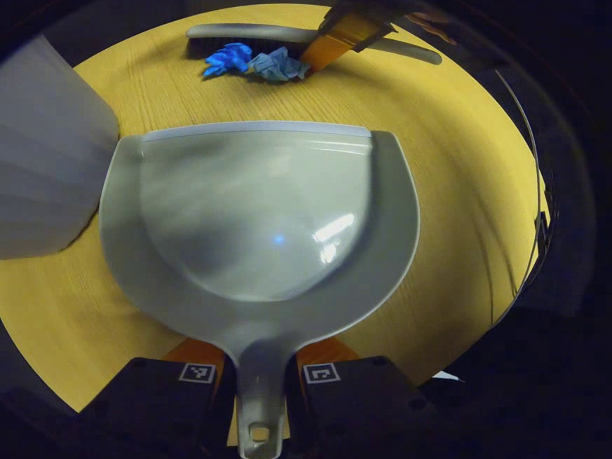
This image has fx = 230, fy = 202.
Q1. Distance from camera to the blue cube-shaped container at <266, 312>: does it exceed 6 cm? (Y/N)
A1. not in this picture

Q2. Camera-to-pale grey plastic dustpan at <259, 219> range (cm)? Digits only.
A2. 13.4

